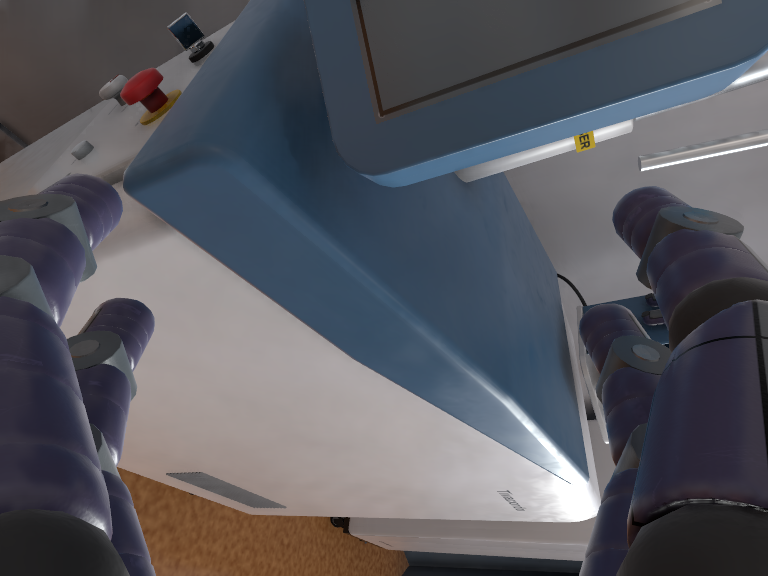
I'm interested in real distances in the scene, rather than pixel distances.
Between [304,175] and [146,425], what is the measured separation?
0.48 m

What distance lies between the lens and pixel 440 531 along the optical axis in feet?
4.19

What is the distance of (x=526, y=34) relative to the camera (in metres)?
0.19

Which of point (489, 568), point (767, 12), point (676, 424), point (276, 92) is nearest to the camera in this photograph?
point (676, 424)

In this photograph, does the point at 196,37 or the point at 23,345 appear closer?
the point at 23,345

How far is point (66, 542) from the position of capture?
0.135ft

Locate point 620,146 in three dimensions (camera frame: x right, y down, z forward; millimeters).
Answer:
(356, -213, 669)

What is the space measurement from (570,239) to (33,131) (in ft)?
3.20

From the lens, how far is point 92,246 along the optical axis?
4.82 inches

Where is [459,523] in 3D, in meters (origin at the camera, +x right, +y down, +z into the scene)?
(0.216, 0.672, 1.267)

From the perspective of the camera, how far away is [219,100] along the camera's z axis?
0.764ft

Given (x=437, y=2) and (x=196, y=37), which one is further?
(x=196, y=37)

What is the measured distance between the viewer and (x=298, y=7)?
1.009 feet

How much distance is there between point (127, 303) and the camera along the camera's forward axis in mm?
154

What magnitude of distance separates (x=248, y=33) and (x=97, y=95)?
55.9cm

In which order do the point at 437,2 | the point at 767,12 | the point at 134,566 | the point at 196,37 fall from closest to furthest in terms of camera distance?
the point at 134,566 < the point at 767,12 < the point at 437,2 < the point at 196,37

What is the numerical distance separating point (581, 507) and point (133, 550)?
71.6 cm

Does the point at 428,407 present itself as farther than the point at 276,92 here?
Yes

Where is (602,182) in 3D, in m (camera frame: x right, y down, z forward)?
(0.356, -0.172, 0.723)

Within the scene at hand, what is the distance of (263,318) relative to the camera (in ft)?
1.08

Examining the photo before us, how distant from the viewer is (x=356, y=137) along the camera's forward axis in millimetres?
222

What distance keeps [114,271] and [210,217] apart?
112mm

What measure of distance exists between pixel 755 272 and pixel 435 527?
1.39 m
